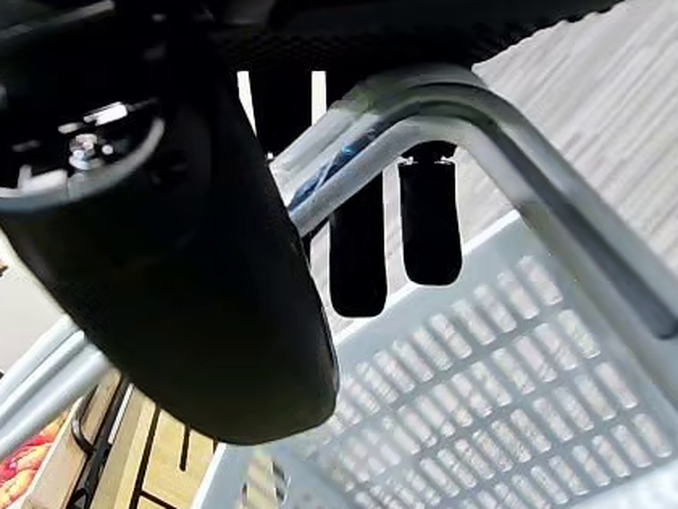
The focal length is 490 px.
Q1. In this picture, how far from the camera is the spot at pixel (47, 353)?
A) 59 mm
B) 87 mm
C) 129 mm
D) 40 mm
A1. C

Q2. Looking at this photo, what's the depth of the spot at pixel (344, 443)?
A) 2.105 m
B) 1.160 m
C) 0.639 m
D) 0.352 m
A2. D

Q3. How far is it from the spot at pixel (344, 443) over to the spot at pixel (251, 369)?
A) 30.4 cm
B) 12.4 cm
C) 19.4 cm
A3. A

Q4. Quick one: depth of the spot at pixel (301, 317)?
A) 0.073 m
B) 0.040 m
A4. A

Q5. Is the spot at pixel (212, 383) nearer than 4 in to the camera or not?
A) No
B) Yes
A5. B

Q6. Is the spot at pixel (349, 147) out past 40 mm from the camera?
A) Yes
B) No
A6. A

